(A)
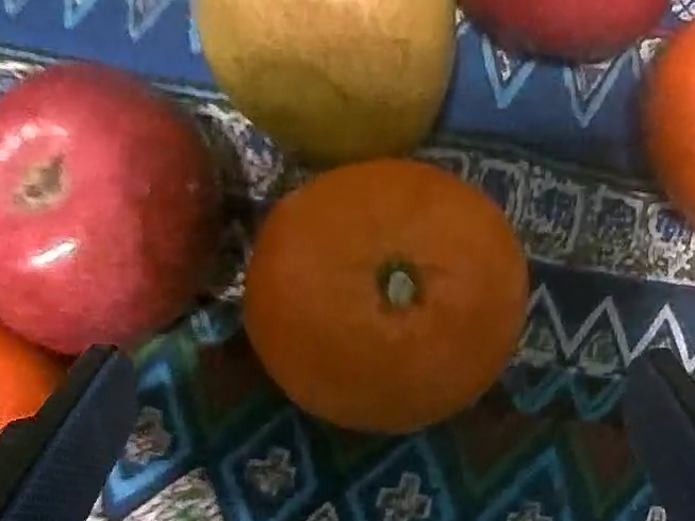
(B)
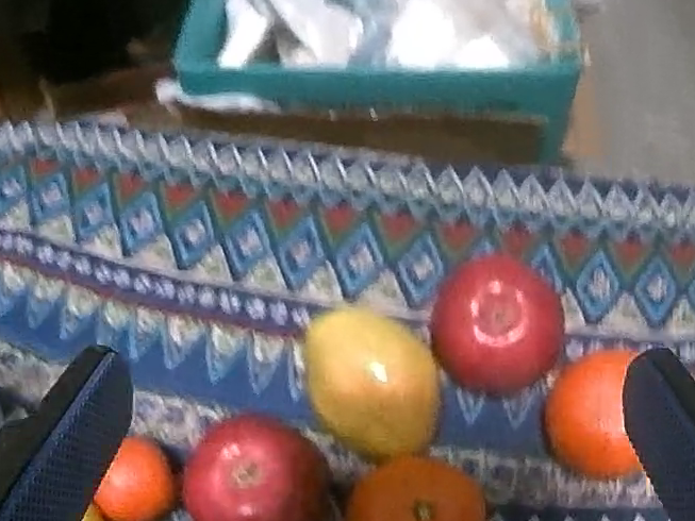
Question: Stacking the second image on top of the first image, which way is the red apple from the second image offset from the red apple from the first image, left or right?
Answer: right

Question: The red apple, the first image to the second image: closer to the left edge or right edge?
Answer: right edge

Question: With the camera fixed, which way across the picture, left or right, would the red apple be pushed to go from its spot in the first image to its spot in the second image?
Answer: right

